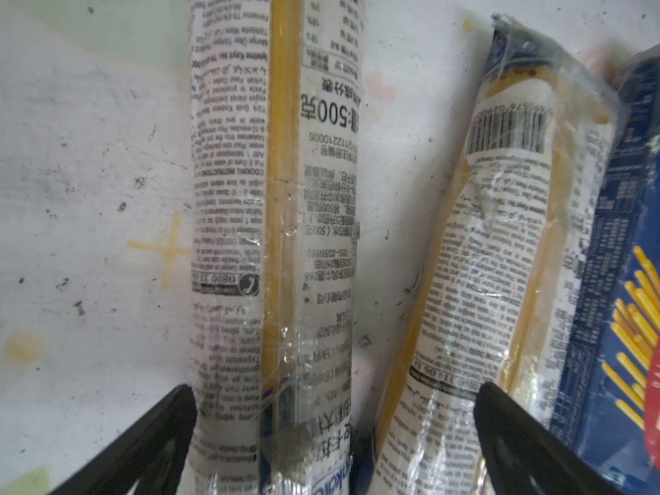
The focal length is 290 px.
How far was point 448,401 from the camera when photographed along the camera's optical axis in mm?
112

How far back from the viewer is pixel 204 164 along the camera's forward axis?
101 mm

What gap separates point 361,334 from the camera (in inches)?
5.45

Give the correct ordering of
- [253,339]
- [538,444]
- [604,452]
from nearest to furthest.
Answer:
1. [538,444]
2. [253,339]
3. [604,452]

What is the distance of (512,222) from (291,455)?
116 millimetres

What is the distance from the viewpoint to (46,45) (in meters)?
0.115

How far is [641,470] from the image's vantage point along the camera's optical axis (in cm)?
11.9

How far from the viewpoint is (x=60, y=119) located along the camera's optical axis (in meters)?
0.117

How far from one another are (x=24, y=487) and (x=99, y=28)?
0.174m

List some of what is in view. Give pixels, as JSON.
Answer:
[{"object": "outermost clear bag", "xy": [275, 239]}]

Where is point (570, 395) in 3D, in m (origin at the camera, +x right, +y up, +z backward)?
(0.106, -0.061, -0.127)

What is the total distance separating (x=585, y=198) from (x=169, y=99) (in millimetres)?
185

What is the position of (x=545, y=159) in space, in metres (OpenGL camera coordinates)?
(0.089, 0.034, -0.116)

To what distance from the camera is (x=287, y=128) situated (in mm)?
99

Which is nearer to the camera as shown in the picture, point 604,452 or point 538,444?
point 538,444

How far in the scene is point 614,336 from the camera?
12.4 centimetres

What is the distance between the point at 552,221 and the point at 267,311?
117mm
